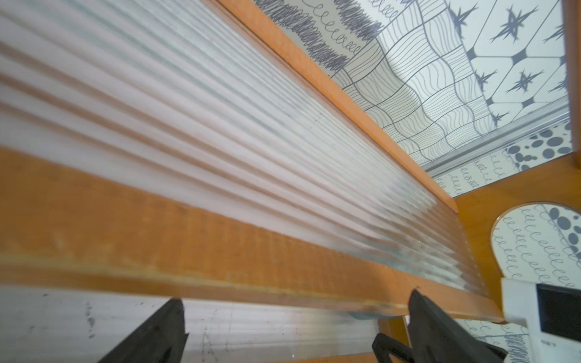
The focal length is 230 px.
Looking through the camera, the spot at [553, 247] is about 0.395 m away.
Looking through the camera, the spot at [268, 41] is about 0.133 m away.
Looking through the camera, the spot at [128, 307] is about 0.168 m away.
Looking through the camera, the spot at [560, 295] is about 0.157 m away.
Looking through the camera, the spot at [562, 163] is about 0.248 m away.
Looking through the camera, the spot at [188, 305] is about 0.193 m away.
